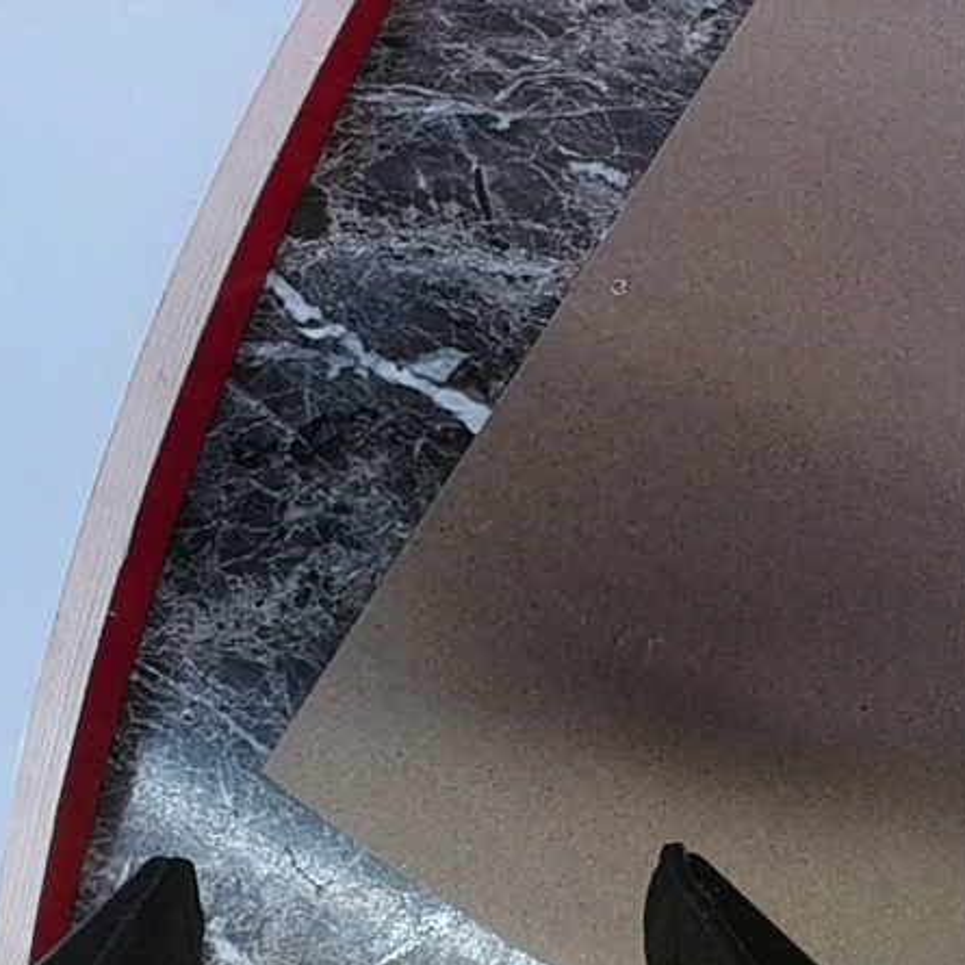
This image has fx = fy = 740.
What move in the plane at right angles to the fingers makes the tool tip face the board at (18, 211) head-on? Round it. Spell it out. fourteen centimetres left, then nine centimetres up
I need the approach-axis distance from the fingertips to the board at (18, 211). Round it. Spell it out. eighteen centimetres
